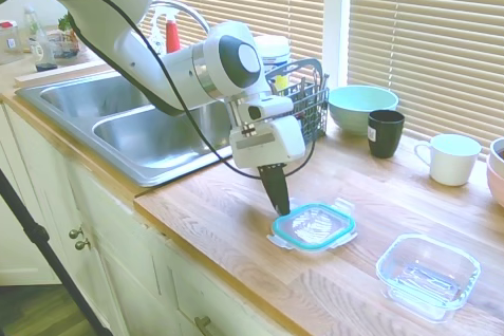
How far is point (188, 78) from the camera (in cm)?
62.9
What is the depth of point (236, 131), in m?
0.793
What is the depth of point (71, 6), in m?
0.435
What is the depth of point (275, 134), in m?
0.686
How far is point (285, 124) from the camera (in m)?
0.681
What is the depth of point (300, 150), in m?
0.689
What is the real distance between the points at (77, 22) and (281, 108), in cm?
31.4
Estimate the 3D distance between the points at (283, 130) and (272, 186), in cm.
13.3
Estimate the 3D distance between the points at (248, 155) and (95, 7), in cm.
39.6
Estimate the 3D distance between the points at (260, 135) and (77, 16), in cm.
34.4
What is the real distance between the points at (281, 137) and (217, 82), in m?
0.132
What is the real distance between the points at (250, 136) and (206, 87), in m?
0.152
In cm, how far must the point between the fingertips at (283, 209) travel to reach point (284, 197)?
2.8
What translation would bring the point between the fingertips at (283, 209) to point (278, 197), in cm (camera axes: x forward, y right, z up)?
-2.1, -0.9, 2.5
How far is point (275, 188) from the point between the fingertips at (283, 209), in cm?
4.9
